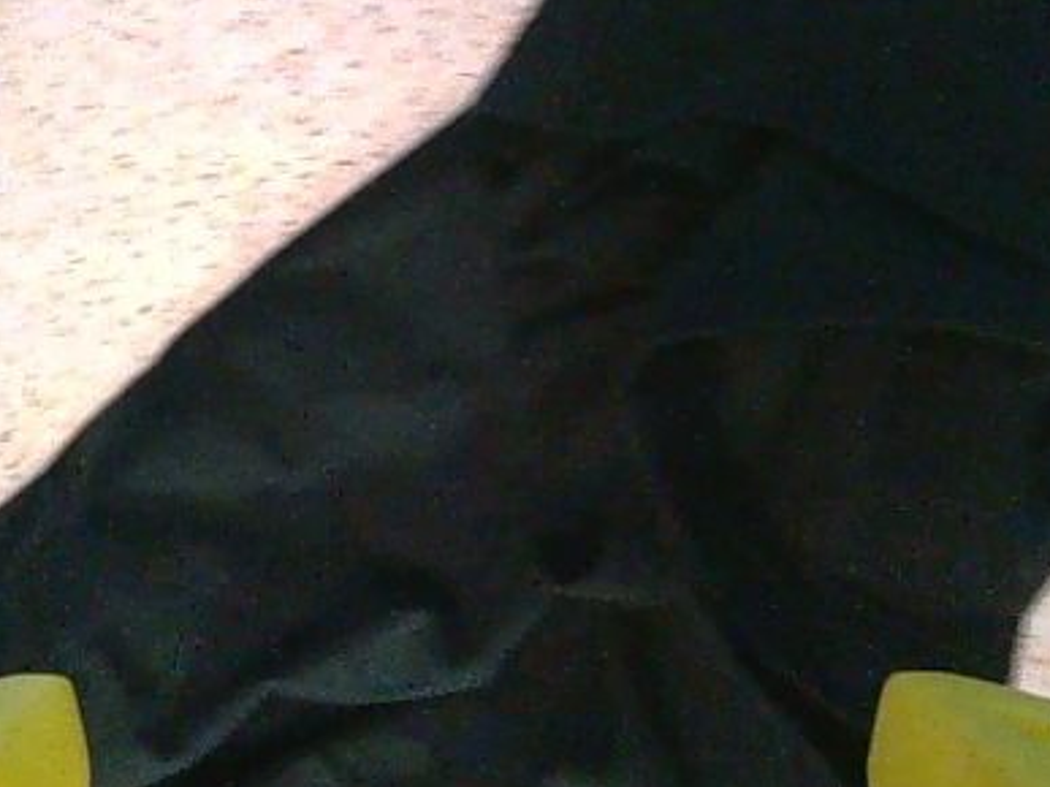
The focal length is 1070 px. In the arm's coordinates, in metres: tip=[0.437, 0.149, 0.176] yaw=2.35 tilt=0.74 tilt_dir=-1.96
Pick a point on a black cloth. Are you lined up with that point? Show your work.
Black cloth: pixel (484, 587)
Going straight down, the gripper lands at: (697, 632)
Error right in the image ≈ -0.049 m
Error up in the image ≈ 0.009 m
Image right, in the arm's axes = (cos(yaw), sin(yaw)) = (cos(2.35), sin(2.35)) = (-0.703, 0.711)
Image up, in the arm's axes = (-sin(yaw), cos(yaw)) = (-0.711, -0.703)
Move = error right × image right + error up × image up = -0.049 × (-0.703, 0.711) + 0.009 × (-0.711, -0.703) = (0.028, -0.041) m
New position = tip + move = (0.437, 0.149) + (0.028, -0.041) = (0.465, 0.108) m
Distance to move = √(0.028² + (-0.041)²) = 0.050 m
Lined up (within 0.02 m)? 0.050 ≥ 0.02, so no
